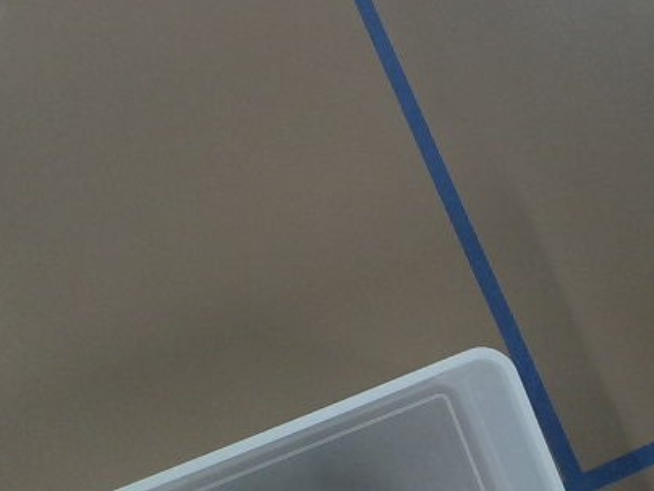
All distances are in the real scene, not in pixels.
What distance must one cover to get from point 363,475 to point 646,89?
275 millimetres

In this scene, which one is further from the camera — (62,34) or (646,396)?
(62,34)

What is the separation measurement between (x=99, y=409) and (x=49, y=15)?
235mm

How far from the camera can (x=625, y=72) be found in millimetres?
440

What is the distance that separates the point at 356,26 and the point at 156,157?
0.470ft

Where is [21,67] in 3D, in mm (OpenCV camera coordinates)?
(-181, -106, 449)

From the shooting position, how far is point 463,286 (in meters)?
0.42

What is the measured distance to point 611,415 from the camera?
400 millimetres

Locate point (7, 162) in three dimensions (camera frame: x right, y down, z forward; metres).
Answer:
(-0.183, -0.048, 0.436)

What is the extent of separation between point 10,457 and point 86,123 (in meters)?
0.18

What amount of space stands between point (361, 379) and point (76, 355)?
0.15 meters

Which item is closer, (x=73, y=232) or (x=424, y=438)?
(x=424, y=438)

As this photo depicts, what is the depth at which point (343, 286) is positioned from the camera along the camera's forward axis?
1.370ft

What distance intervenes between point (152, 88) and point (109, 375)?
0.17 metres

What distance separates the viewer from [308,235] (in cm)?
42.4

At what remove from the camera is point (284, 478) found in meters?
0.40

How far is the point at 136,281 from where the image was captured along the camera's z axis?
420 millimetres

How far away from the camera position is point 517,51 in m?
0.44

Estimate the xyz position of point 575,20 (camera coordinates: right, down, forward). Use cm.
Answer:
(15.2, -13.8, 44.8)

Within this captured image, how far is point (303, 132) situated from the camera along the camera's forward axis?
437 millimetres

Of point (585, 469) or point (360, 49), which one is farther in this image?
point (360, 49)
